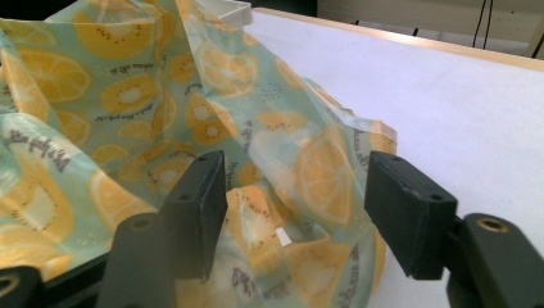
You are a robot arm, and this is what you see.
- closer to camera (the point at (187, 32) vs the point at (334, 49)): The point at (187, 32).
